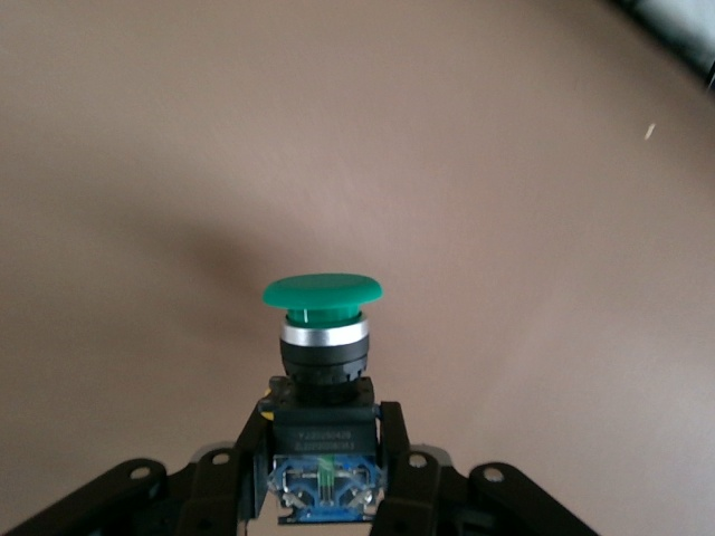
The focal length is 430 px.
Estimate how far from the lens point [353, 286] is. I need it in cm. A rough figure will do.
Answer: It's 14 cm away.
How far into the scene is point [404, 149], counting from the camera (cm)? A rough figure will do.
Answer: Looks like 34 cm.
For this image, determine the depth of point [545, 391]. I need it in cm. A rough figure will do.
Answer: Its depth is about 39 cm.
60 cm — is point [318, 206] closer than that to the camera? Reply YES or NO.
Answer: YES
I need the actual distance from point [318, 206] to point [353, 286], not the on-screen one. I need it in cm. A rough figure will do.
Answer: Roughly 20 cm.
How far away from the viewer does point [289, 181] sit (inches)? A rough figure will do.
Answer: 13 in.
